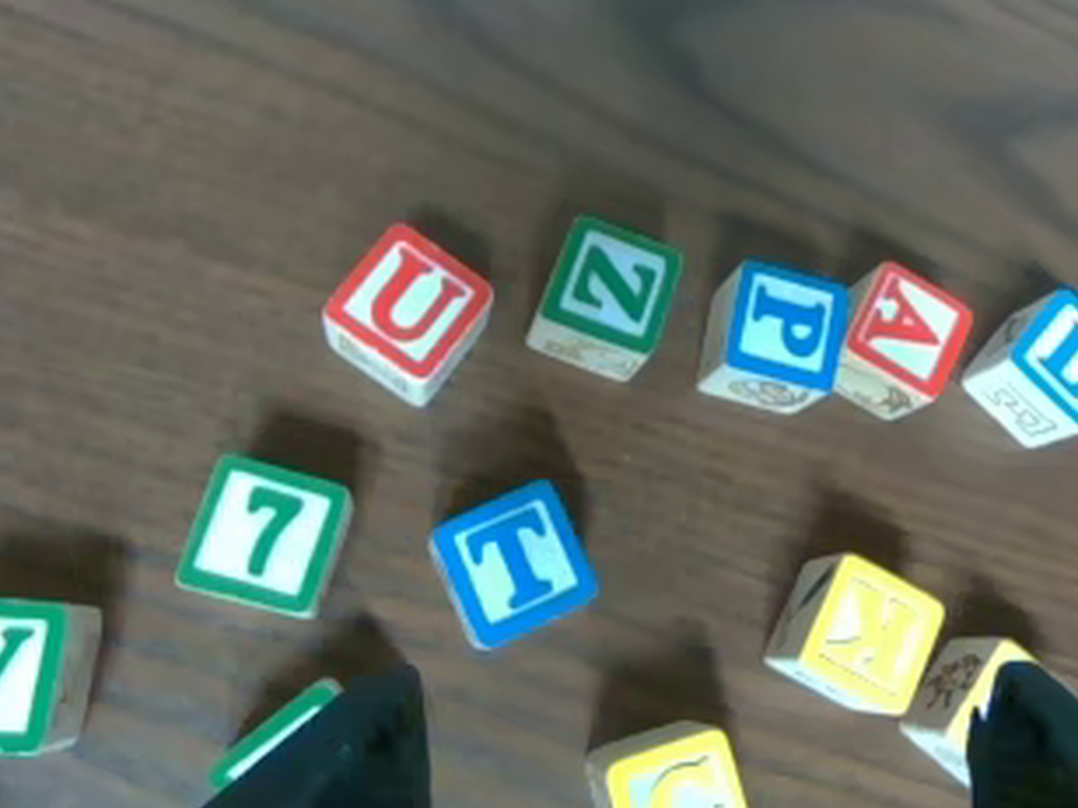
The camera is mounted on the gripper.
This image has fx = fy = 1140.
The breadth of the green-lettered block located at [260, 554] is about 31 mm.
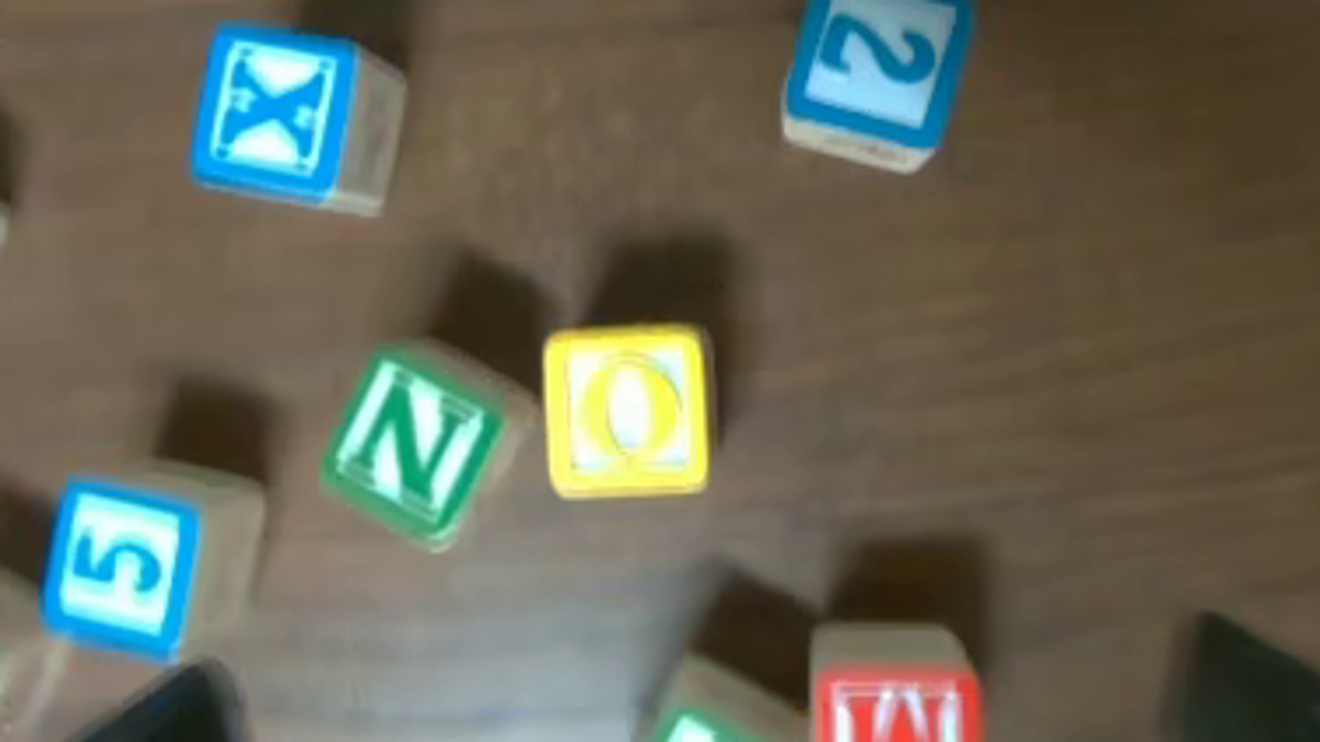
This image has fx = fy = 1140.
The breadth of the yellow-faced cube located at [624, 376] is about 31 mm.
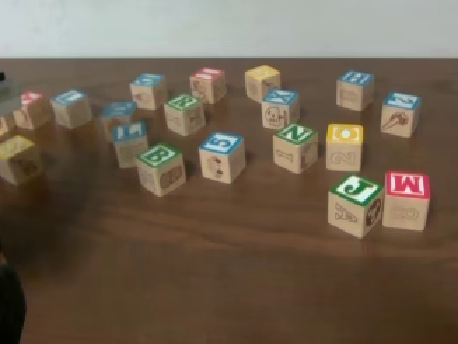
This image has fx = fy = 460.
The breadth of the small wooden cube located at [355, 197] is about 42 mm.
